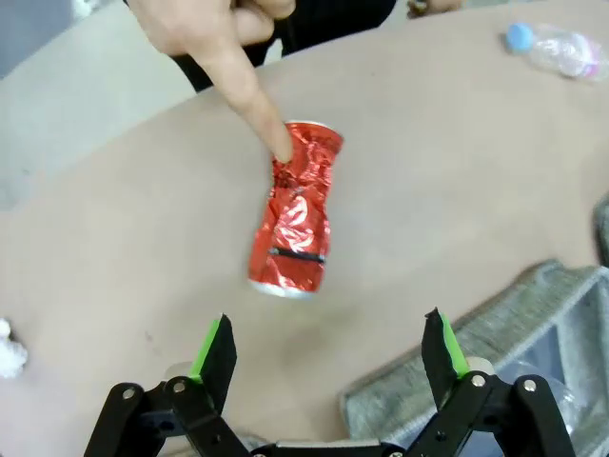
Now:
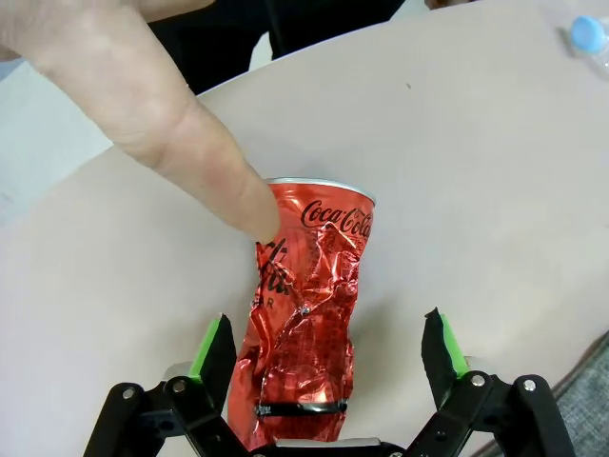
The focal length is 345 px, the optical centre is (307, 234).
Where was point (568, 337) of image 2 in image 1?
[499, 257]
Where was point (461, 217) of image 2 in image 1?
[408, 159]
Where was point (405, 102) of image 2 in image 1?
[372, 85]
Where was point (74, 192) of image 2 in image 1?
[152, 132]
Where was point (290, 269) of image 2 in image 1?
[292, 171]
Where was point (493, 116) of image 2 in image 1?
[435, 96]
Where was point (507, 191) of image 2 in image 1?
[443, 145]
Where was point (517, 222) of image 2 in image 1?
[450, 166]
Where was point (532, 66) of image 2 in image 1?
[472, 62]
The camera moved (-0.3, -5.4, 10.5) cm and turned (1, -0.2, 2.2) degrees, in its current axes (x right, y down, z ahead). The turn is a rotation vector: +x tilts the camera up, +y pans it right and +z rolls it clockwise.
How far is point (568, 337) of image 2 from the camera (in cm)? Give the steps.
In image 1: (499, 257)
Lens distortion: too large to triangulate
Depth ~ 19.2 cm
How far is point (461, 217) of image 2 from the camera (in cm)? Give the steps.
In image 1: (408, 159)
Lens distortion: too large to triangulate
Depth ~ 18.6 cm
